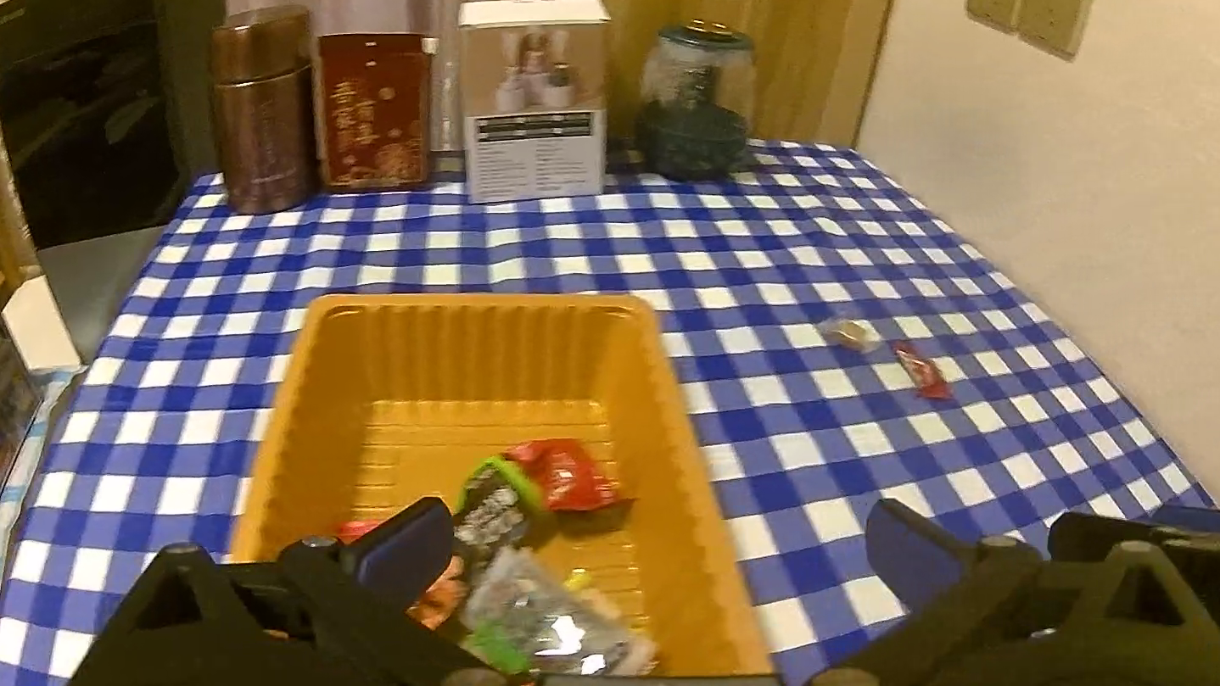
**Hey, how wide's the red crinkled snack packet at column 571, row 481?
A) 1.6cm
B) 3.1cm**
B) 3.1cm

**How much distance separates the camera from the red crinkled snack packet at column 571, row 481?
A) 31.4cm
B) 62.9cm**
A) 31.4cm

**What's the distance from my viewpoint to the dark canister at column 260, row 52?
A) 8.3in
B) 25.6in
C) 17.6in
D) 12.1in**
C) 17.6in

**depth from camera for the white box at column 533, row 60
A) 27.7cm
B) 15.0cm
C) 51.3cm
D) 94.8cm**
C) 51.3cm

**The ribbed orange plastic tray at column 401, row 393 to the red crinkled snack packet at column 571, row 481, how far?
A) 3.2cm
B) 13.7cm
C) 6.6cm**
B) 13.7cm

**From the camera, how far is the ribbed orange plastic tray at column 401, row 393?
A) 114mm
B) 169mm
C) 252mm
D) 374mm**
D) 374mm

